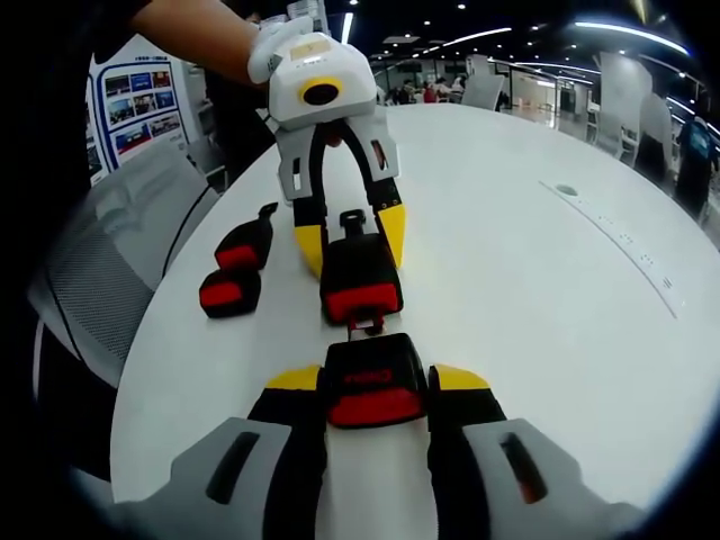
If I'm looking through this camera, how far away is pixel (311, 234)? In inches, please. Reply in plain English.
In this image, the depth of pixel (311, 234) is roughly 7.0 in.
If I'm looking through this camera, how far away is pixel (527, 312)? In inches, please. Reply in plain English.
In this image, the depth of pixel (527, 312) is roughly 5.5 in.
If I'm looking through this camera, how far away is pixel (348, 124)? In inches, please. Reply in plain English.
In this image, the depth of pixel (348, 124) is roughly 6.3 in.
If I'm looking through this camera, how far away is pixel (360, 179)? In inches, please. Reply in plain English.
In this image, the depth of pixel (360, 179) is roughly 14.4 in.
